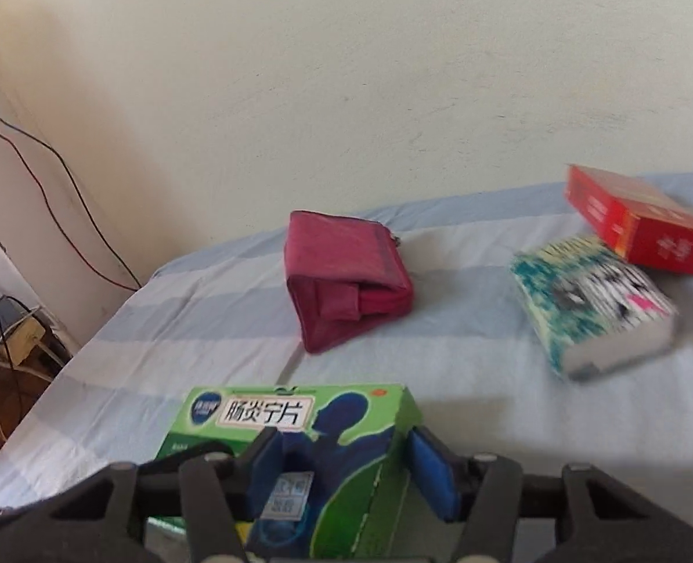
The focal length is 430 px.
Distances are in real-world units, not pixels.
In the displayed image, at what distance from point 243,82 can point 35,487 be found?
16.02 inches

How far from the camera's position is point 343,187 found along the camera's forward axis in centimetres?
40.9

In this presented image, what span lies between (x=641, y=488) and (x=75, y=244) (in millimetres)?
741

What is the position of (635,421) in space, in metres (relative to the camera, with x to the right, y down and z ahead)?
(0.105, 0.047, 0.125)

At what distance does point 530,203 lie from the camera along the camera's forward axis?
28.7 centimetres

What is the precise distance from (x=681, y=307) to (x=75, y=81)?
0.635 meters

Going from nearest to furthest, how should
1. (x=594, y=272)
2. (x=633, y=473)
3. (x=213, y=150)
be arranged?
(x=633, y=473) → (x=594, y=272) → (x=213, y=150)

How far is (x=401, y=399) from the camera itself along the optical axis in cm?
13.4

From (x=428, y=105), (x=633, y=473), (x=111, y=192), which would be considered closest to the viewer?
(x=633, y=473)

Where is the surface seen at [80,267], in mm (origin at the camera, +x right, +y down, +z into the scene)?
(-429, -36, 609)

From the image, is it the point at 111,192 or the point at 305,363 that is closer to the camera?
the point at 305,363

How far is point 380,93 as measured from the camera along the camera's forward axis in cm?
33.4

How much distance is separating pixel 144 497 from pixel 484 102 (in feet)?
1.078

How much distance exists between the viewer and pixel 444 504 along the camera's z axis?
0.308 feet

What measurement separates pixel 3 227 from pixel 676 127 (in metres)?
0.804

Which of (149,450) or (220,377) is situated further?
(220,377)

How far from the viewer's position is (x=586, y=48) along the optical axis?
0.241 m

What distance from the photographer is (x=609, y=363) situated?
14.7 centimetres

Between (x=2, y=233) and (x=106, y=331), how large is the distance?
27.3cm

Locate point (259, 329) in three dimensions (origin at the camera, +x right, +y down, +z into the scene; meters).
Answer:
(-0.061, 0.033, 0.298)

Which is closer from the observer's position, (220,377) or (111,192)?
(220,377)

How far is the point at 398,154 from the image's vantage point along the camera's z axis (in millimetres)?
365

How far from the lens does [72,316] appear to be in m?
0.594
